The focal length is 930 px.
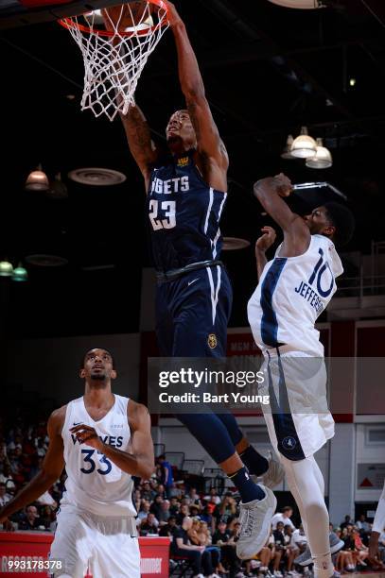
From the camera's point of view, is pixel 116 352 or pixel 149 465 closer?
pixel 149 465

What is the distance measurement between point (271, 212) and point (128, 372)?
21.3 meters

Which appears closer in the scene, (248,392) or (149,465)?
(149,465)

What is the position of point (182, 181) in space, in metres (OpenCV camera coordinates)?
(-0.06, -0.64, 5.53)

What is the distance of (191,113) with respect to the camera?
5.40 metres

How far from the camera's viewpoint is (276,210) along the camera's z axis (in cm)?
600

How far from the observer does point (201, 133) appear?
5434 millimetres

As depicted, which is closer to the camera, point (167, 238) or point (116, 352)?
point (167, 238)

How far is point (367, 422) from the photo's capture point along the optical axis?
23.5 metres

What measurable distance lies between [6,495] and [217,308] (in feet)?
35.9

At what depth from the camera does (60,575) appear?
19.9 feet

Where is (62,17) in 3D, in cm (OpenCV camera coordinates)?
(-88, -184, 630)

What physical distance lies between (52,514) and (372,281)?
1044 centimetres

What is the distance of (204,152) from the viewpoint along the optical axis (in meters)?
5.50

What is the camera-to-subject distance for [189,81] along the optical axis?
541 cm

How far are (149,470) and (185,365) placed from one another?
1.15 metres

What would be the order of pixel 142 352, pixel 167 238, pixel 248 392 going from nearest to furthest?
pixel 167 238
pixel 248 392
pixel 142 352

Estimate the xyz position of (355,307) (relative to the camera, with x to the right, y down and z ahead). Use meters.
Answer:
(4.03, 0.46, 23.05)

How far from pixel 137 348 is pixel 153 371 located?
2557 mm

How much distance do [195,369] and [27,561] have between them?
15.1 feet

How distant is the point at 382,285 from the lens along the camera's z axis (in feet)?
71.9

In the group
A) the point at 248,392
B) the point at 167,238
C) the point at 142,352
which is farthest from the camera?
the point at 142,352

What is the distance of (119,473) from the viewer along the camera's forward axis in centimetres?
636
